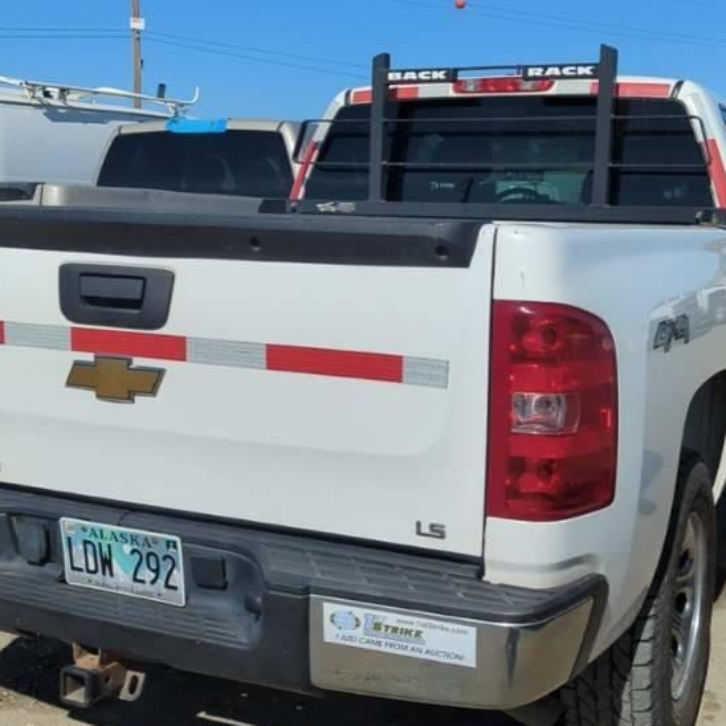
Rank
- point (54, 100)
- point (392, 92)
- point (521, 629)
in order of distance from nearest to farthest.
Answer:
1. point (521, 629)
2. point (392, 92)
3. point (54, 100)

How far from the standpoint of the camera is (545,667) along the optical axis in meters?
2.42

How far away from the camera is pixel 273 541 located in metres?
2.68

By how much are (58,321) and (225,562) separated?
0.74 meters

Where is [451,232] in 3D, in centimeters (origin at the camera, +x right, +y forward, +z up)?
(19, 237, 27)

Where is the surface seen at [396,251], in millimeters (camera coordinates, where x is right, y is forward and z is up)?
(73, 2425, 241)

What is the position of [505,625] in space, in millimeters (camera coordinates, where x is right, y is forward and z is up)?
(295, 2351, -542)

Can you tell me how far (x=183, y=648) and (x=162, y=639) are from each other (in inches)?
2.4

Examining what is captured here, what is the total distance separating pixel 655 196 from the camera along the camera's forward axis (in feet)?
14.6

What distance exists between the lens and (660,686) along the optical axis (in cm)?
309

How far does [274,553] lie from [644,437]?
2.93 ft

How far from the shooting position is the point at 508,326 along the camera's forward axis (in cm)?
235

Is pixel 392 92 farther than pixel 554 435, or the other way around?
pixel 392 92

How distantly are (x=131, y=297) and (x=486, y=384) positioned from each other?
913 millimetres

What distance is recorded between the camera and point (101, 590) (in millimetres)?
2846

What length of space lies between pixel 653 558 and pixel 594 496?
17.5 inches

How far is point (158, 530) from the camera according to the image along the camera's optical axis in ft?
9.03

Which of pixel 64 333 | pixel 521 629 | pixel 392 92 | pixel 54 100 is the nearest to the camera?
pixel 521 629

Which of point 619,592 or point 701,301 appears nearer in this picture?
point 619,592

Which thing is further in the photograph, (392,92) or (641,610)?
(392,92)

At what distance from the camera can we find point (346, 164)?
5.06 metres

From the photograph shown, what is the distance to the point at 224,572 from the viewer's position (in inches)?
105

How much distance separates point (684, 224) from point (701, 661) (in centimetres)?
156
